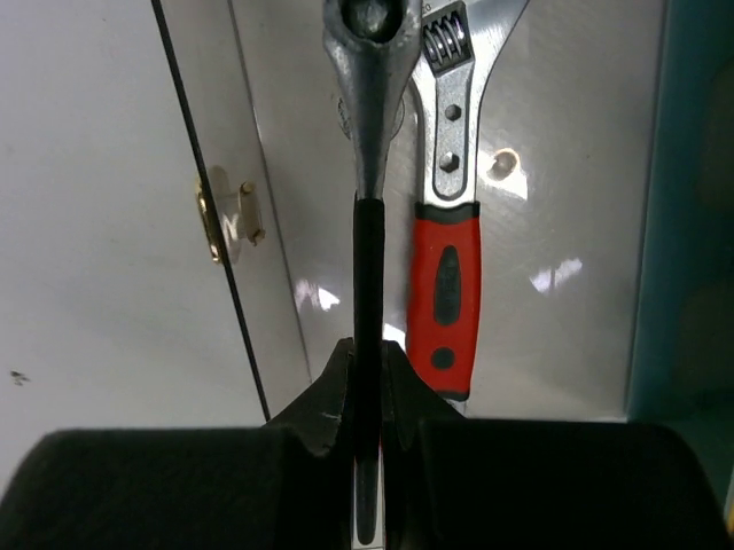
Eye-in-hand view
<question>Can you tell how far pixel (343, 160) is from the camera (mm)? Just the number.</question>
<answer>207</answer>
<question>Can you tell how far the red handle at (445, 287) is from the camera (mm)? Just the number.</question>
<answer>211</answer>
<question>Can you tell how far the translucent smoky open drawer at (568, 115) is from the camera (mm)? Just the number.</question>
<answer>201</answer>
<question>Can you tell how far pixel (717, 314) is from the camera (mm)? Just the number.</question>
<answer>234</answer>
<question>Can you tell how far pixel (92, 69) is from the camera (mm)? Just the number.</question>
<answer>188</answer>
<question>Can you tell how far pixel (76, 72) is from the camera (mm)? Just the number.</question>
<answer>189</answer>
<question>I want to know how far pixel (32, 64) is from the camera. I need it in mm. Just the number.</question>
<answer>187</answer>
